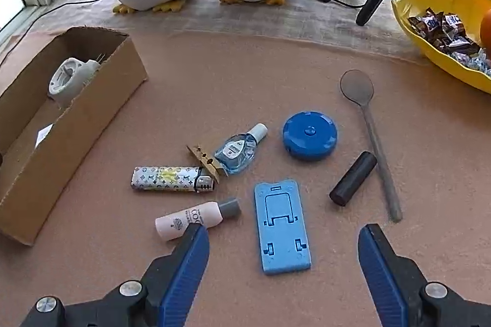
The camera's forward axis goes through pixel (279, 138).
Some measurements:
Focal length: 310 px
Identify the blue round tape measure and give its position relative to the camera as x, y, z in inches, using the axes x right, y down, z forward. (1.0, -0.5, 10.9)
